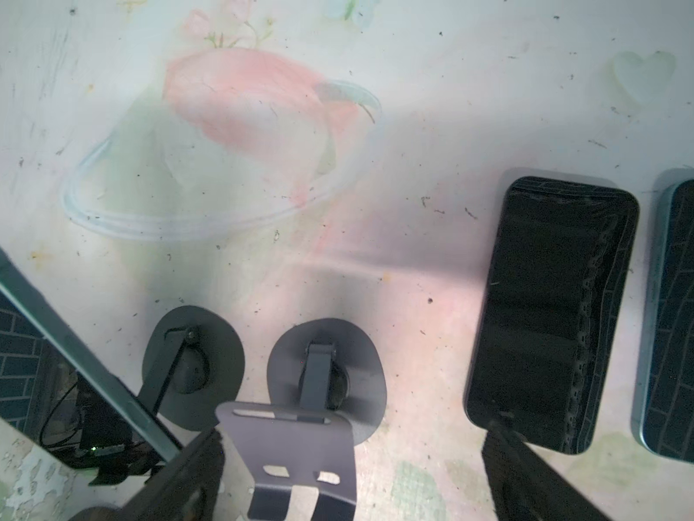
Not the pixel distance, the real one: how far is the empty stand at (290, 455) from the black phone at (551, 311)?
Somewhere around 16.6cm.
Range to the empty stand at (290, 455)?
Estimated at 13.6cm.
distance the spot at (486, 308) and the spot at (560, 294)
4.2cm
